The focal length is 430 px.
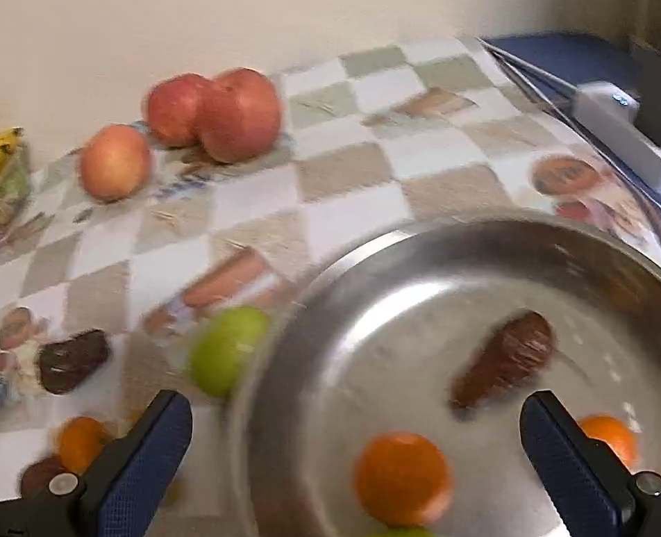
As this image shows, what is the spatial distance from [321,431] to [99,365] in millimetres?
152

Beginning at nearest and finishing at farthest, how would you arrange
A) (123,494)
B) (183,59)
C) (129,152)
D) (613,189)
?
(123,494), (613,189), (129,152), (183,59)

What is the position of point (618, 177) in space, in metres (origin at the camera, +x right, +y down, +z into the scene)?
(0.199, -0.064, 0.241)

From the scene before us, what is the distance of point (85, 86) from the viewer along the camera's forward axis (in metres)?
0.413

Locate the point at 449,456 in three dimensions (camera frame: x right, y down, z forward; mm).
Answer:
(53, 85, 175)

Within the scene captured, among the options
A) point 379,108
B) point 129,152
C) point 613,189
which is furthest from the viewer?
point 379,108

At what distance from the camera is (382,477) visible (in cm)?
14.7

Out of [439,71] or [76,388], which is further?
[439,71]

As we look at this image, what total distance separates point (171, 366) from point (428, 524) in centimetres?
16.5

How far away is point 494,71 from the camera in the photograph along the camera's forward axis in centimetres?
37.0

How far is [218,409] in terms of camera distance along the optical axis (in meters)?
0.213

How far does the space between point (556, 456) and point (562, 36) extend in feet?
1.773

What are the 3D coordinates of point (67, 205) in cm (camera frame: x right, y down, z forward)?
(-28.0, -6.8, 38.7)

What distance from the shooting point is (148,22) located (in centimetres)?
37.8

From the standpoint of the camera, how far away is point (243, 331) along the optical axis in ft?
0.655

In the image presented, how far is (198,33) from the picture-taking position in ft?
1.312

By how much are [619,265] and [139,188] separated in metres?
0.382

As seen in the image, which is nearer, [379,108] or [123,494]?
[123,494]

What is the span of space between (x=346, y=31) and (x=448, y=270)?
0.335m

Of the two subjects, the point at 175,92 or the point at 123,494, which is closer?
the point at 123,494

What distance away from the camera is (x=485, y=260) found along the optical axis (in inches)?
8.73

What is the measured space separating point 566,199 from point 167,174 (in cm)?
33.1

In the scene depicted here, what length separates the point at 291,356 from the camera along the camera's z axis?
200mm
